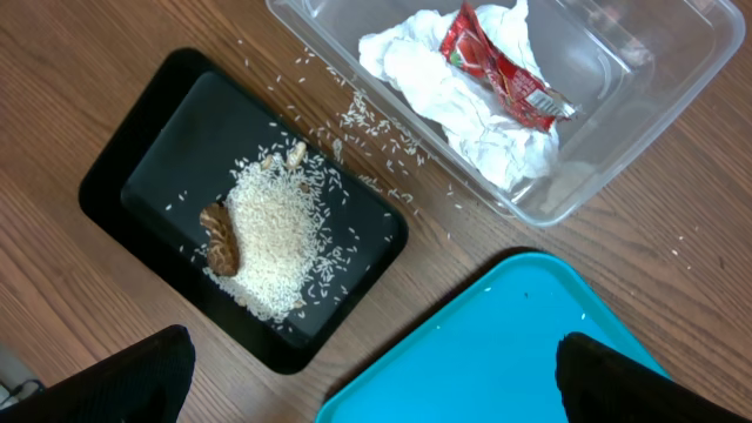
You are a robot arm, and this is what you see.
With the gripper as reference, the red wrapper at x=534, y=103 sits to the right.
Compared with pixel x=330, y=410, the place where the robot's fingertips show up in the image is higher.
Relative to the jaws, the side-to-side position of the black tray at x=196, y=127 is 18 cm to the left.
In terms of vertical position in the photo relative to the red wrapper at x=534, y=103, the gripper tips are further down.
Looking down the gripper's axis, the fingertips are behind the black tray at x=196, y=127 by 30 cm.
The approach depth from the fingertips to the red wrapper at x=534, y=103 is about 24 cm.
